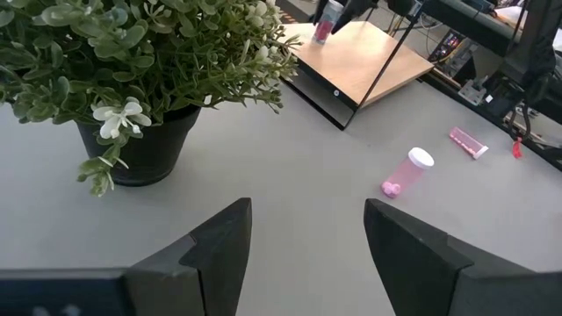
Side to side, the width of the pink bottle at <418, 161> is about 0.02 m.
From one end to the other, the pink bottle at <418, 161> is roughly 0.06 m.
